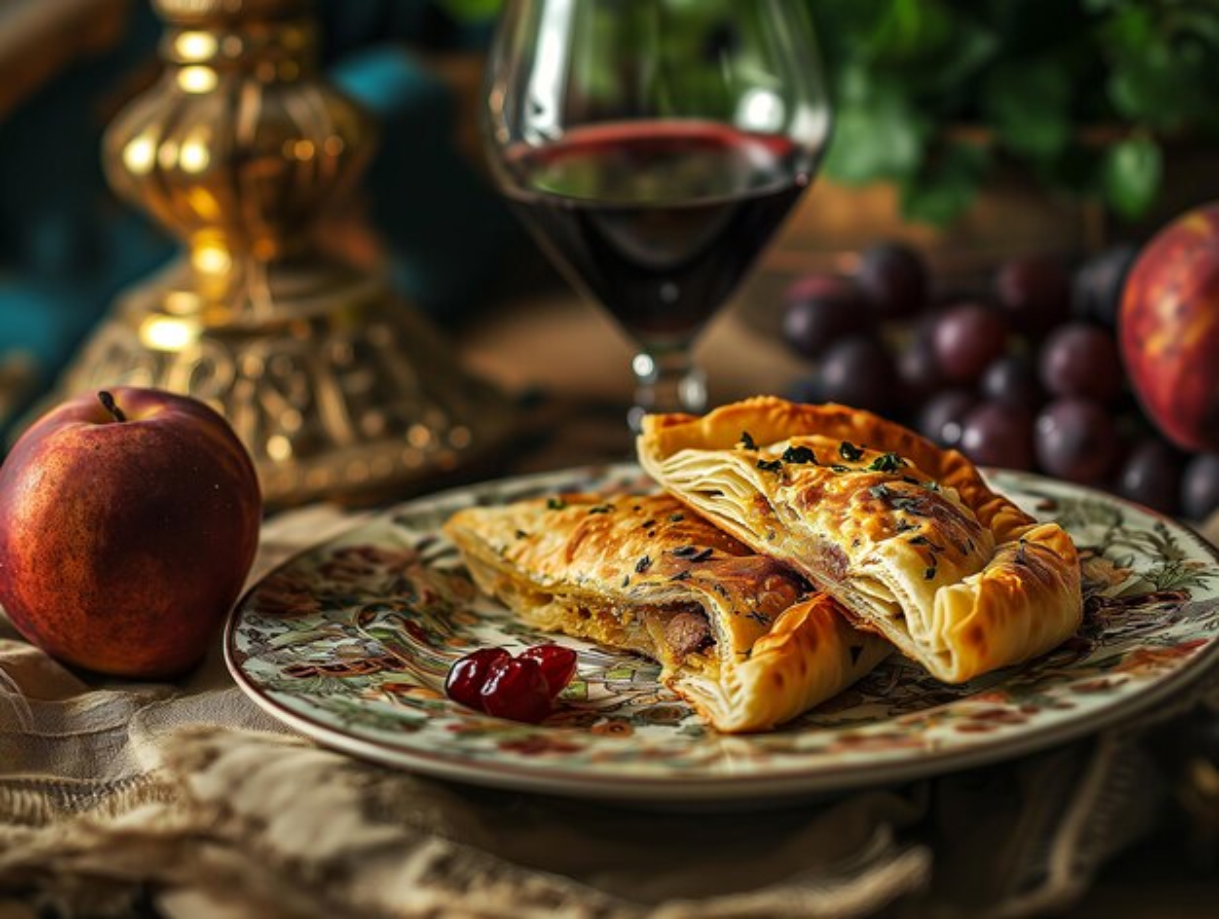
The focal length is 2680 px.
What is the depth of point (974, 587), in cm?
58.0
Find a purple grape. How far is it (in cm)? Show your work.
Pixel: (1075, 441)
Endpoints: (1042, 409), (1107, 472)
Size in pixels = sqrt((1107 - 1042)^2 + (472 - 409)^2) = 91 px
Actual size: about 2.6 cm
Depth = focal length * actual size / size in pixels = 2680 * 2.6 / 91 = 76.6 cm
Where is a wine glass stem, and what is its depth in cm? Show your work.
Pixel: (666, 384)
Endpoints: (635, 394), (705, 374)
Size in pixels = sqrt((705 - 635)^2 + (394 - 374)^2) = 73 px
Actual size: about 2.1 cm
Depth = focal length * actual size / size in pixels = 2680 * 2.1 / 73 = 77.1 cm
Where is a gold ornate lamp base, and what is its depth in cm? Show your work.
Pixel: (306, 380)
Endpoints: (104, 326), (505, 435)
Size in pixels = sqrt((505 - 104)^2 + (435 - 326)^2) = 416 px
Actual size: about 13.2 cm
Depth = focal length * actual size / size in pixels = 2680 * 13.2 / 416 = 85.0 cm
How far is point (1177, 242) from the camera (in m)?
0.775
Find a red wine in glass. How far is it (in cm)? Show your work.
Pixel: (657, 215)
Endpoints: (524, 215), (793, 203)
Size in pixels = sqrt((793 - 524)^2 + (215 - 203)^2) = 269 px
Actual size: about 7.6 cm
Depth = focal length * actual size / size in pixels = 2680 * 7.6 / 269 = 75.7 cm
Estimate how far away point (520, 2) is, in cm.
77.7
